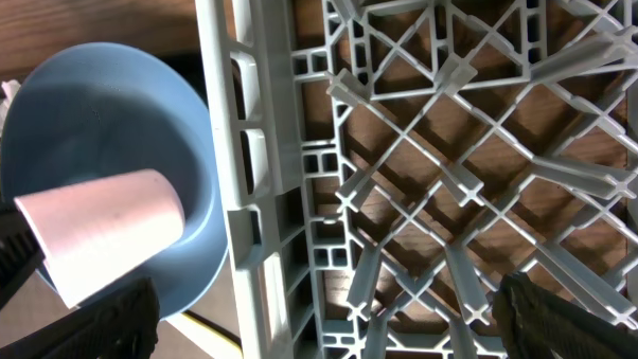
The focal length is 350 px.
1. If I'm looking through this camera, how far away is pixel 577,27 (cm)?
around 19.5 centimeters
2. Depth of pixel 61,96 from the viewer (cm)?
around 25.7 centimeters
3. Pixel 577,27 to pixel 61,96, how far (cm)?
around 34.8 centimeters
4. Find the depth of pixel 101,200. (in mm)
around 224 millimeters
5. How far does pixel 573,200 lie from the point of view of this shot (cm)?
around 21.3 centimeters
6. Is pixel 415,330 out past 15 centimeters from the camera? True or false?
true
